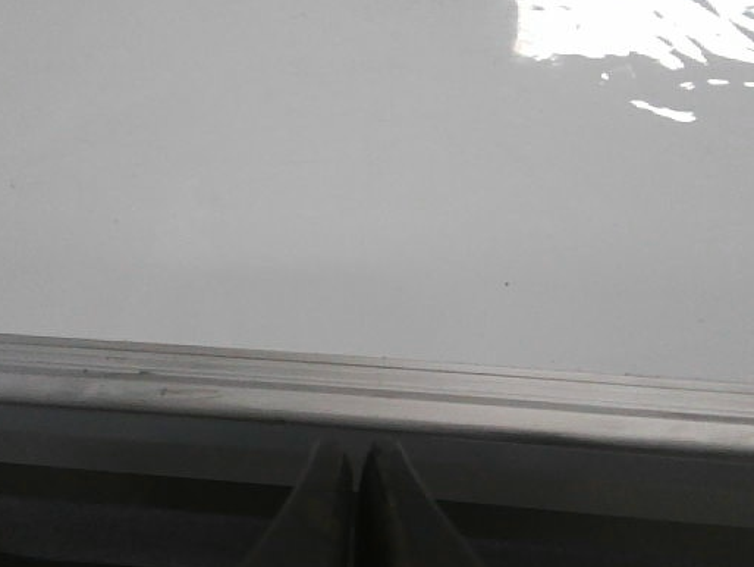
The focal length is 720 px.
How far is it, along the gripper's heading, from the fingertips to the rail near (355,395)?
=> 8cm.
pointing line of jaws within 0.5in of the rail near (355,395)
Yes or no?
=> No.
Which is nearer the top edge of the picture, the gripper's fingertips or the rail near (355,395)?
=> The rail near (355,395).
